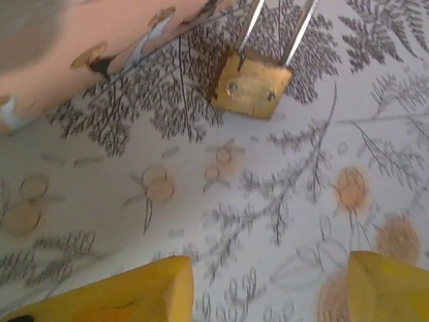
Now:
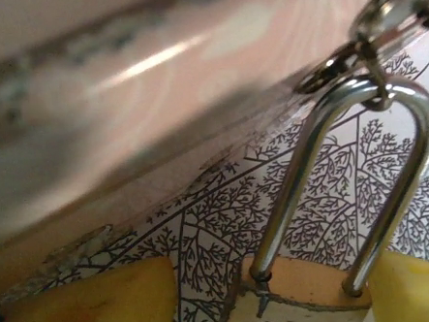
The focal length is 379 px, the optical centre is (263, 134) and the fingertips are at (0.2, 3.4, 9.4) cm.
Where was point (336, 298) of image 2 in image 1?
[276, 65]
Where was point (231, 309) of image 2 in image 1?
[223, 67]
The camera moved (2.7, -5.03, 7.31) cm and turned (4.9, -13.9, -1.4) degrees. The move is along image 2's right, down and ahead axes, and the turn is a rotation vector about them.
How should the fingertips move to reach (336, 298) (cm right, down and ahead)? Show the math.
Same point in image 1: (276, 65)
Lens distortion: small
Corrected for the turn = (276, 65) rotated by (-4.9, 13.9, 1.4) degrees = (371, 98)
Shift in y = 98 - 298 = -200 px
Pixels from centre = 98 - 134 = -36 px
Depth = (focal length × move down - pixels from centre × move ahead) / shift = (379 × (-5.03) - (-36) × 7.31) / (-200) = (-1906.37 - (-263.16)) / (-200) = -1643.21 / (-200) = 8.2 cm
Right of the camera = (x - centre x) × depth / focal length = (336 - 263) × 8.2 / 379 = 1.6 cm
Down from the camera = (y - centre y) × depth / focal length = (298 - 134) × 8.2 / 379 = 3.5 cm
Offset = (right, down, depth) - fingertips = (1.6, 3.5, 8.2) - (0.2, 3.4, 9.4) = (1.4, 0.1, -1.2) cm
Between the fingers? yes
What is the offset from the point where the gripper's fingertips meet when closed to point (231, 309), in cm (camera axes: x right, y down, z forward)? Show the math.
Same point in image 1: (223, 67)
Lens distortion: small
Corrected for the turn = (223, 67) rotated by (-4.9, 13.9, 1.4) degrees = (317, 100)
Shift in y = 100 - 309 = -209 px
Pixels from centre = 100 - 134 = -34 px
Depth = (focal length × move down - pixels from centre × move ahead) / shift = (379 × (-5.03) - (-34) × 7.31) / (-209) = (-1906.37 - (-248.54)) / (-209) = -1657.83 / (-209) = 7.9 cm
Right of the camera = (x - centre x) × depth / focal length = (231 - 263) × 7.9 / 379 = -0.7 cm
Down from the camera = (y - centre y) × depth / focal length = (309 - 134) × 7.9 / 379 = 3.6 cm
Offset = (right, down, depth) - fingertips = (-0.7, 3.6, 7.9) - (0.2, 3.4, 9.4) = (-0.9, 0.2, -1.5) cm
Between the fingers? yes
